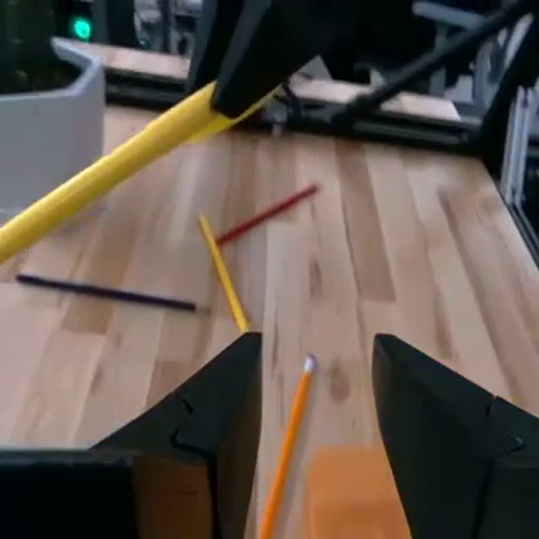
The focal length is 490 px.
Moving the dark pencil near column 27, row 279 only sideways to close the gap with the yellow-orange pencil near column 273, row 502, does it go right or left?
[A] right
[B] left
A

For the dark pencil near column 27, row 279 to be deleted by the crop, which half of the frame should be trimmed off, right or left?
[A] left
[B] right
A

